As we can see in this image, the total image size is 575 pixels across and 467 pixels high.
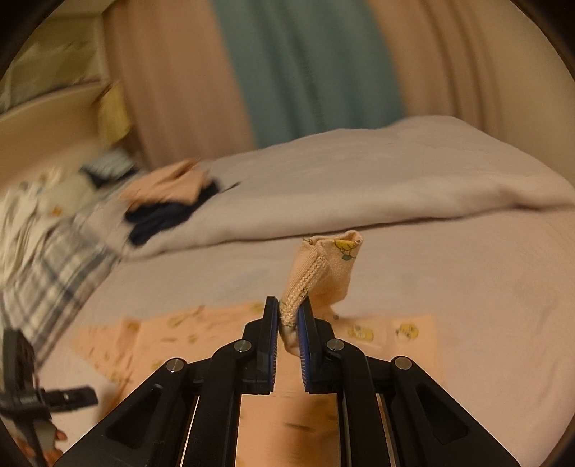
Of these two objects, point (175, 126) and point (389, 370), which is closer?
point (389, 370)

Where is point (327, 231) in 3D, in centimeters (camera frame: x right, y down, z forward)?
(8.3, -2.4, 42.1)

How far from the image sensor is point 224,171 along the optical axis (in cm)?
86.0

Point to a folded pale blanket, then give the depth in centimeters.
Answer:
(359, 180), 43.7 centimeters

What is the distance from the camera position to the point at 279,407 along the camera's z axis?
0.577 ft

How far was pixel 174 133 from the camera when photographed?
1079mm

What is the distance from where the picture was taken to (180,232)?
54.7 centimetres

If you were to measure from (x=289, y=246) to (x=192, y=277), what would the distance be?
0.720 feet

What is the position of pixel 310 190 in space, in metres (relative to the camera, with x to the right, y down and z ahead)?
(0.054, -0.112, 0.452)

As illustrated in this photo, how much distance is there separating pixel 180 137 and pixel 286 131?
2.055ft

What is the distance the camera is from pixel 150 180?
53.9 centimetres

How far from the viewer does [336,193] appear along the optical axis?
40.5 cm

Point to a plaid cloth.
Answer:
(46,272)

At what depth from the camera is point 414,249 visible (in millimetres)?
308

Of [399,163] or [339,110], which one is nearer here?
[399,163]

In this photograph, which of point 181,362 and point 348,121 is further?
point 348,121

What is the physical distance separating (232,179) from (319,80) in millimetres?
670

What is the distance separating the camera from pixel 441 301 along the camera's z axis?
21.8 centimetres

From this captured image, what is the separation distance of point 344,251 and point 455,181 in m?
0.371
